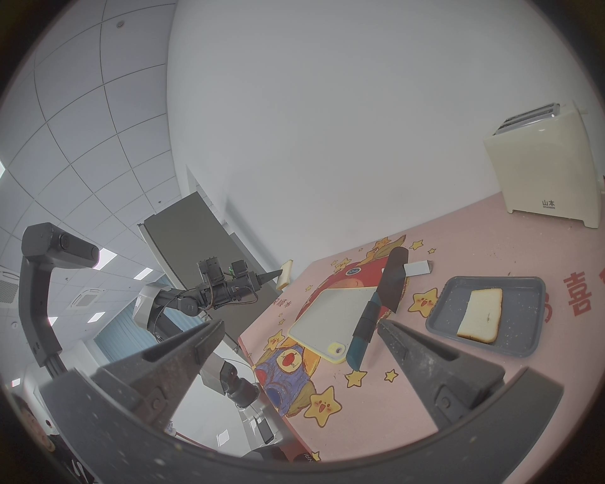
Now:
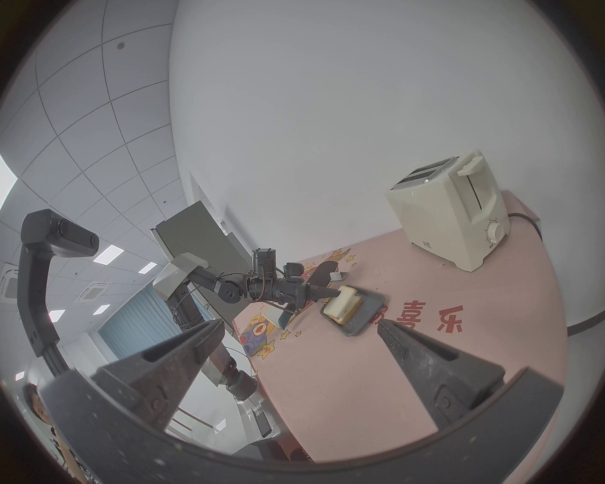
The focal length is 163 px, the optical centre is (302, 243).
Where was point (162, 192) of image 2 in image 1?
[156, 191]
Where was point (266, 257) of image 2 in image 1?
moved
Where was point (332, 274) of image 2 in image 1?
[406, 267]
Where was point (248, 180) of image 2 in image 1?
[258, 159]
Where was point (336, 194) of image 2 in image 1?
[390, 158]
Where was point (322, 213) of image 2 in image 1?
[366, 188]
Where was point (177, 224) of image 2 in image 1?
[169, 219]
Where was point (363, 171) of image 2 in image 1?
[434, 123]
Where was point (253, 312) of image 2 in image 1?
[269, 328]
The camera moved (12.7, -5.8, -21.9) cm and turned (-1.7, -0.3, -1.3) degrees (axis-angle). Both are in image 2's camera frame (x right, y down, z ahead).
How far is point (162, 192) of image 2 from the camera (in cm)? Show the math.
In image 1: (156, 191)
Lens distortion: too large to triangulate
Depth by eye ~ 215.4 cm
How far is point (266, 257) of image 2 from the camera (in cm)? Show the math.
In image 1: it moved, so can't triangulate
Depth by eye ~ 37.5 cm
